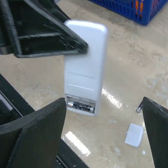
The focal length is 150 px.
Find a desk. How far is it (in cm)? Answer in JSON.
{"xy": [162, 65], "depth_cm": 41.5}
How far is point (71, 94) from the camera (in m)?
0.211
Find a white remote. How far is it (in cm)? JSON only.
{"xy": [85, 65], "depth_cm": 18.7}
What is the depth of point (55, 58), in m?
0.492
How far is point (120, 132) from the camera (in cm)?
36.5
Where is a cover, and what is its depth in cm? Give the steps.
Position in the image: (135, 135)
Endpoints: (131, 145), (137, 125)
Span in the image = √((137 - 131)² + (145 - 125)²) = 21 px
True span ≈ 5.0 cm
Distance from the camera = focal length · true span / span in the image = 150 · 5.0 / 21 = 35.7 cm
